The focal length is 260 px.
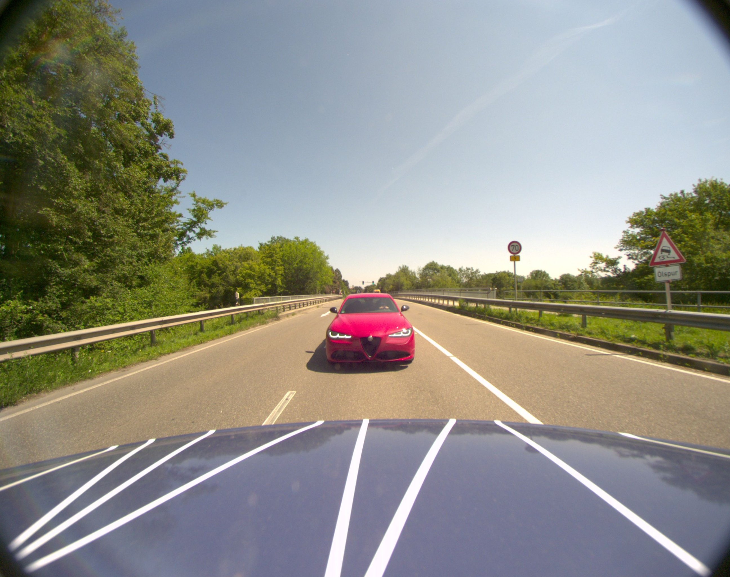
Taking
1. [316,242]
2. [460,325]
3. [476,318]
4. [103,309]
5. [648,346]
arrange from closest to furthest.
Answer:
[648,346] → [103,309] → [460,325] → [476,318] → [316,242]

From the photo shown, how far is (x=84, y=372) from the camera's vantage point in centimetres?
485

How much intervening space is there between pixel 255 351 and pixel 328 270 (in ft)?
168

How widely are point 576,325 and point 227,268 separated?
2127 inches

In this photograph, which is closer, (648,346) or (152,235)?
(648,346)

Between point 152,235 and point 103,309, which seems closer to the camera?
point 103,309

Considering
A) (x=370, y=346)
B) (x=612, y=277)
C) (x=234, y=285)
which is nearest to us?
(x=370, y=346)

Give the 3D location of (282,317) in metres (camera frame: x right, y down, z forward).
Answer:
(-4.82, 1.50, 14.67)

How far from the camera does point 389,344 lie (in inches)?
195

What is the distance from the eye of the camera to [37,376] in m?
4.08

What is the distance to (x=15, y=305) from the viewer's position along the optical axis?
237 inches

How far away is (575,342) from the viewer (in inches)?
269

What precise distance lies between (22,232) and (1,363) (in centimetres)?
591

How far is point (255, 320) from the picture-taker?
12458mm

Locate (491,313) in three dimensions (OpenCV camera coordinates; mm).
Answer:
(6242, 1100, 12743)

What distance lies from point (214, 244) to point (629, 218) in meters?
83.4

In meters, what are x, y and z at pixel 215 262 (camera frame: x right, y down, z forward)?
(-29.44, -5.59, 49.91)

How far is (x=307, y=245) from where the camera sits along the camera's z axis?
5769 cm

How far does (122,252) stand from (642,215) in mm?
34024

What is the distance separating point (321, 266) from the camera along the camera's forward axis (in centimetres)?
5929

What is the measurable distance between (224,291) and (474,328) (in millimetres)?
47764

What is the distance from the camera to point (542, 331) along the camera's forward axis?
8447mm

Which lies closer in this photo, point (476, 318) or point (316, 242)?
point (476, 318)
